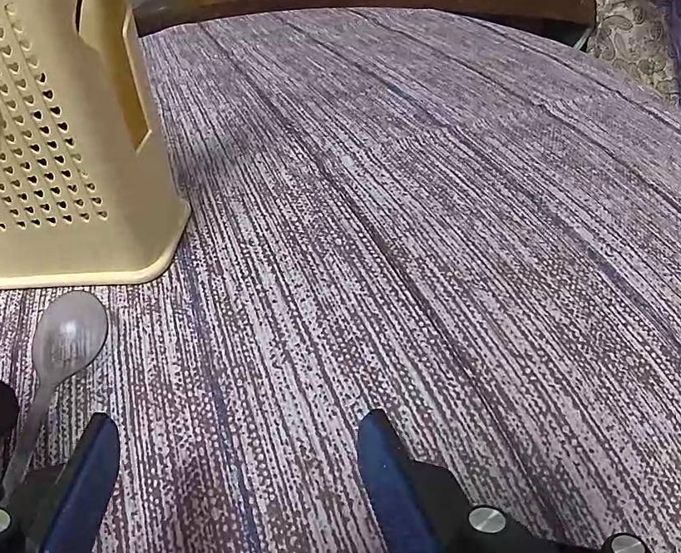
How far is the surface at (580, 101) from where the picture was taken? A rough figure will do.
It's 12 inches away.

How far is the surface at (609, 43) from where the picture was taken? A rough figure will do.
It's 23 inches away.

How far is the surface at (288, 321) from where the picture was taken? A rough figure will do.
It's 8 inches away.

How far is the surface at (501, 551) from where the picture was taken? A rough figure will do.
It's 3 inches away.

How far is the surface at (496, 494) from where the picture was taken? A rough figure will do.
It's 5 inches away.

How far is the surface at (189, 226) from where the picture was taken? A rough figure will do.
It's 10 inches away.

